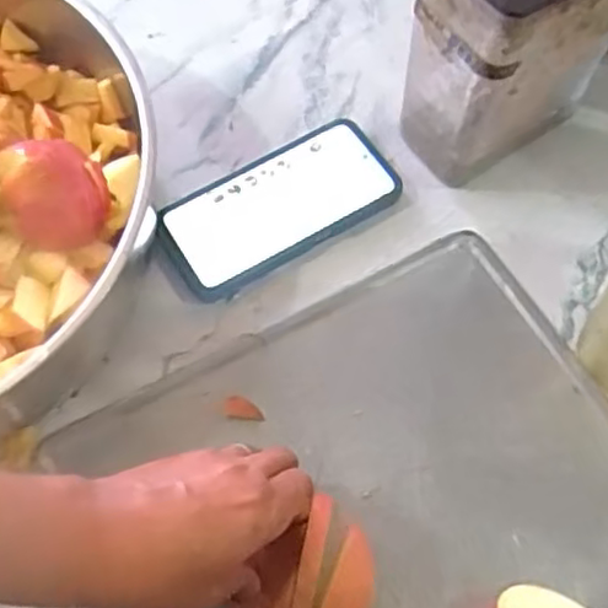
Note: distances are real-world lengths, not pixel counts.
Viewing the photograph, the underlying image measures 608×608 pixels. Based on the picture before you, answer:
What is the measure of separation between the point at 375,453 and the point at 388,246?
0.144m

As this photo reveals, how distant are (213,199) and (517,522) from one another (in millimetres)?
291

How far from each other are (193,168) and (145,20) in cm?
16.2

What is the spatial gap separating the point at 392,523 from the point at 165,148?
315mm

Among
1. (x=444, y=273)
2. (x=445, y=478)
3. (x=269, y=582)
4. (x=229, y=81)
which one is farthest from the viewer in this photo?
(x=229, y=81)

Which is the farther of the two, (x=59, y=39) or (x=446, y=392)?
(x=59, y=39)

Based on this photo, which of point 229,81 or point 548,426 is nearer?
point 548,426

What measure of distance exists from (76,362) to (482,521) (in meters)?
0.262

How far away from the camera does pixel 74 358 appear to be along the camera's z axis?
0.481 meters

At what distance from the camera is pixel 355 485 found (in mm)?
491

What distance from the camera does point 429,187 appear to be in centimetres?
58.0

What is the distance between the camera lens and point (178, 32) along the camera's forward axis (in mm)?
648

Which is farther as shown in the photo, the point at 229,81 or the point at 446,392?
the point at 229,81

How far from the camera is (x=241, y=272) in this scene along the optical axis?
54.6 cm

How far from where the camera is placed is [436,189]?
57.9cm

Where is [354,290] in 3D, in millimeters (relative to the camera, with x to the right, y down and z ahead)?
(34, -10, 543)

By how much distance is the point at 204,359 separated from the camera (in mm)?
521

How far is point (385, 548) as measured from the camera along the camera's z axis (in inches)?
18.66

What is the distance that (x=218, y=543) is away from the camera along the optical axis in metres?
0.364

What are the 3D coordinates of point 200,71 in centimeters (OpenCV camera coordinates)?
(-8.4, -18.8, 63.1)

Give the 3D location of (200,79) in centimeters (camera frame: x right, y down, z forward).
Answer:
(-8.3, -18.1, 62.7)

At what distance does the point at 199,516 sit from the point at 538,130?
0.380 meters

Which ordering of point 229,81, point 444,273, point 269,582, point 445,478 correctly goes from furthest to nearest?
point 229,81, point 444,273, point 445,478, point 269,582
